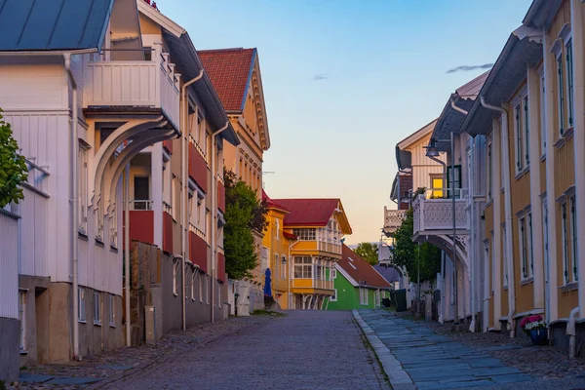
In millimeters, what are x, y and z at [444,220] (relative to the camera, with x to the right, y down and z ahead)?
(4343, 740, 32812)

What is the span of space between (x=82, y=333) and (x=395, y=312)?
35.4 meters

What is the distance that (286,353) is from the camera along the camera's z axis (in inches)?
816

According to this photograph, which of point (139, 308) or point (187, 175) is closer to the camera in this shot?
point (139, 308)

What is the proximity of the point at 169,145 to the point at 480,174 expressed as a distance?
28.1ft

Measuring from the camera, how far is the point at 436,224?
32.8m

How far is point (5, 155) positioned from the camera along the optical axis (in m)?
12.8

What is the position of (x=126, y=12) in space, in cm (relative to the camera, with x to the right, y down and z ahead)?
(-348, -383, 2400)

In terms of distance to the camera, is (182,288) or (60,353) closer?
(60,353)

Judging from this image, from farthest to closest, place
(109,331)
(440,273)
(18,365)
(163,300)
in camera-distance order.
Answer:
(440,273) → (163,300) → (109,331) → (18,365)

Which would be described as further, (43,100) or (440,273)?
(440,273)

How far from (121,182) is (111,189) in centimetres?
137

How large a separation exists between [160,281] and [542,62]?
11.4m

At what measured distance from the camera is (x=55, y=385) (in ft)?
46.8

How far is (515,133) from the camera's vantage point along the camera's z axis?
25.2 meters

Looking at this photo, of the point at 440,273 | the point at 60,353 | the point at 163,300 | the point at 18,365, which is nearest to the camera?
the point at 18,365

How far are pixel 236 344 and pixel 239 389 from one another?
405 inches

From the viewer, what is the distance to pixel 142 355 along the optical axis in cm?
2055

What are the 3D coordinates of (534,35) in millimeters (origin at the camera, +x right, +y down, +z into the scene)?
(4369, -2875, 20656)

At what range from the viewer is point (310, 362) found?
18.4m

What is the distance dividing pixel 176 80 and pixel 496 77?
6741mm

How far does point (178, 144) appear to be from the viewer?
105 ft

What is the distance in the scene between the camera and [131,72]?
2025cm
